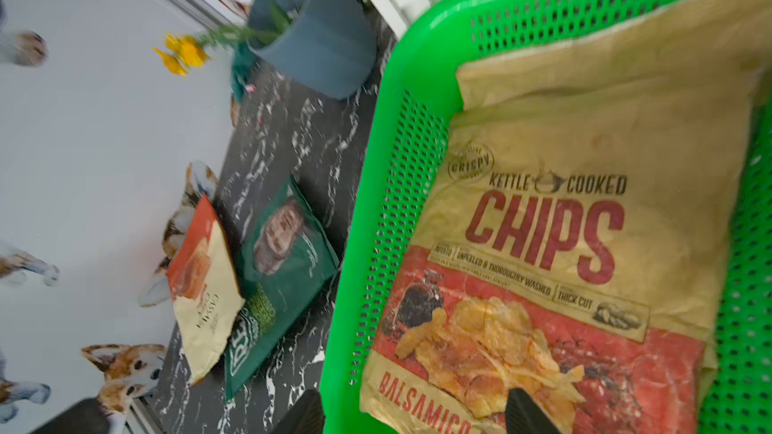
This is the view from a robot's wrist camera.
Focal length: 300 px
<question>Is the green-white cassava chips bag at (286,265) down or up from the green basket at (505,14) as it appears in the image?</question>
<answer>Down.</answer>
<question>To be placed on the white picket planter at (402,3), does the green-white cassava chips bag at (286,265) have to go down or up in the frame?</question>
<answer>Up.</answer>
<question>Is the gripper located left or right of the green-white cassava chips bag at (286,265) in the camera view?</question>
<answer>Right.</answer>
<question>What is the depth of the green-white cassava chips bag at (286,265) relative to the green basket at (505,14), as seen from the camera: farther or closer?</question>
<answer>Farther.</answer>
